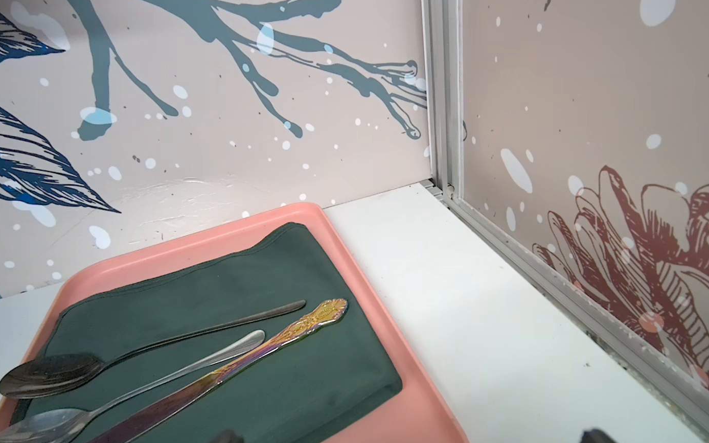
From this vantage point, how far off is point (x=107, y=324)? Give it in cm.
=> 33.8
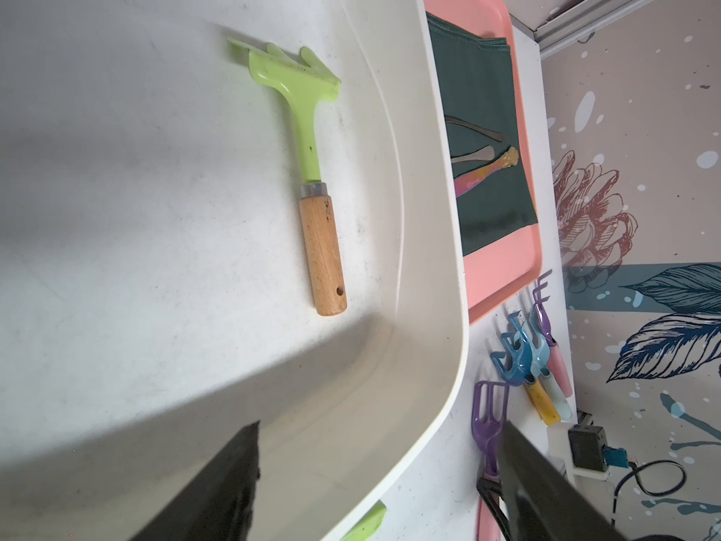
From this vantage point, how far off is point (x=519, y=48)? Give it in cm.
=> 46.8
